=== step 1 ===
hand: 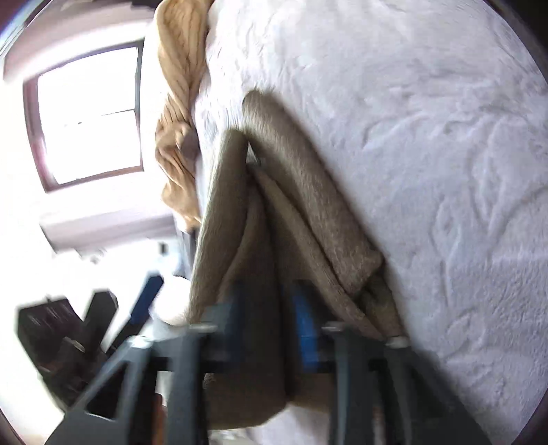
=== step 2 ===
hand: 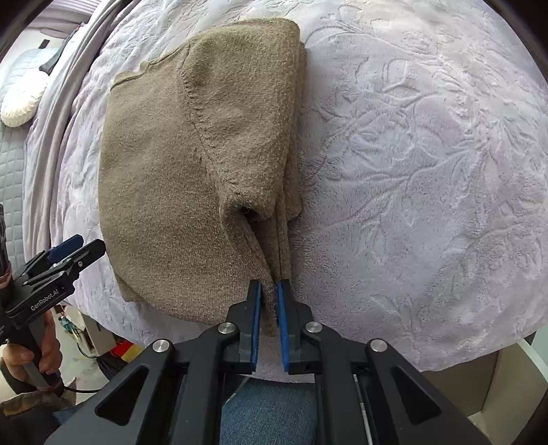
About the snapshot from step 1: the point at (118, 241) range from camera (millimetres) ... 2031
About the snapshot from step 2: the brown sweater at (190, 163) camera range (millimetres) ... 118
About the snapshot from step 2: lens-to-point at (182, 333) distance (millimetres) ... 172
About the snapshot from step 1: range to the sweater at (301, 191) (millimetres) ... 105
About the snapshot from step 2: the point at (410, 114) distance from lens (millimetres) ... 98
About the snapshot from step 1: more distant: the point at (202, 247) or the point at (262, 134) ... point at (262, 134)
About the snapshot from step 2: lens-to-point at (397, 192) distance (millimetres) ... 107
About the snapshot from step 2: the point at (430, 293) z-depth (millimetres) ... 98
